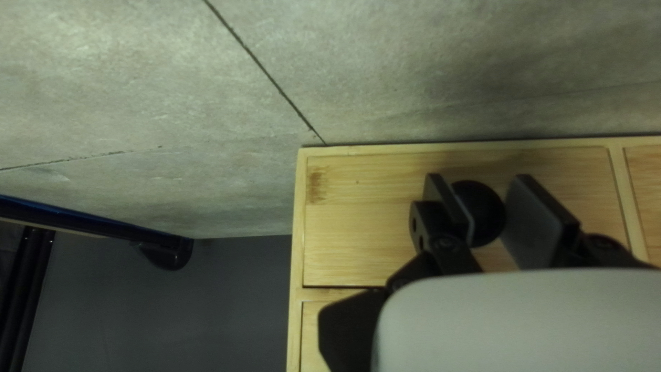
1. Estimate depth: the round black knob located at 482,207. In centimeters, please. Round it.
16 cm.
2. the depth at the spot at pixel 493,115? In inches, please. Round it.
7 in.
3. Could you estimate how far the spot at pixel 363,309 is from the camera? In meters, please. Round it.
0.10 m.
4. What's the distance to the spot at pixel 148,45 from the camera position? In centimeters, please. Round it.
13 cm.
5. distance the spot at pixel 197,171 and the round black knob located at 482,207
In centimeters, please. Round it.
19 cm.
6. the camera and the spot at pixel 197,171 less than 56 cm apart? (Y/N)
Y.
